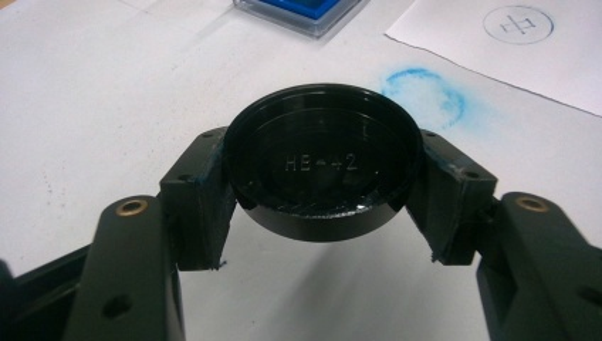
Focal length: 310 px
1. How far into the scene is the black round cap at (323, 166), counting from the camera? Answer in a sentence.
The z-distance from the camera to the black round cap at (323, 166) is 9.8 cm.
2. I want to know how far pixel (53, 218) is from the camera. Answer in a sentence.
The camera sees pixel (53, 218) at a depth of 16.5 cm.
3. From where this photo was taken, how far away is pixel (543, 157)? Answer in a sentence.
The camera sees pixel (543, 157) at a depth of 14.7 cm.
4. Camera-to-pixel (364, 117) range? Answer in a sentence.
The depth of pixel (364, 117) is 10.4 cm.
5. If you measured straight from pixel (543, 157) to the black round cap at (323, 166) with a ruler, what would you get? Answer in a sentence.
distance from pixel (543, 157) to the black round cap at (323, 166) is roughly 12.1 cm
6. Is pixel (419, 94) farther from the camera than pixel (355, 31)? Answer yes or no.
no
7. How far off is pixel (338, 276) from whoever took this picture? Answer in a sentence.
From the viewpoint of this photo, pixel (338, 276) is 13.1 cm away.
